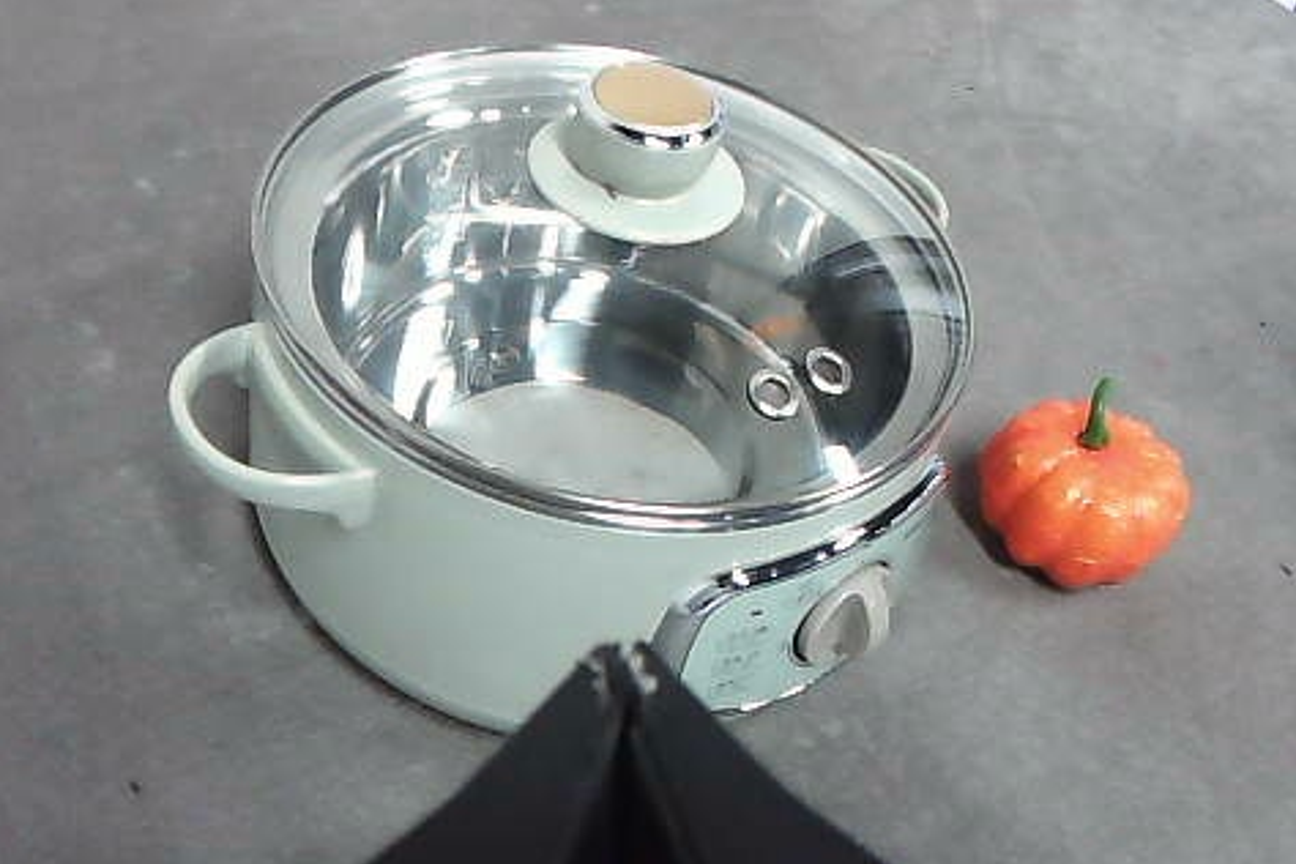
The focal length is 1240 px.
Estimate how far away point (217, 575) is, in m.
0.465
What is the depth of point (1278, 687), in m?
0.509
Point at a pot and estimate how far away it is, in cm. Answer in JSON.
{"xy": [597, 362], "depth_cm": 52.9}
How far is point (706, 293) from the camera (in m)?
0.496
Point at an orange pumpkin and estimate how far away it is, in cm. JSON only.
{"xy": [1084, 493], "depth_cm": 49.6}
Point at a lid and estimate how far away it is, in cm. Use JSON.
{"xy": [581, 282], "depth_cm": 49.9}
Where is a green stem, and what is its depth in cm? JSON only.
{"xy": [1097, 433], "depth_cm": 50.8}
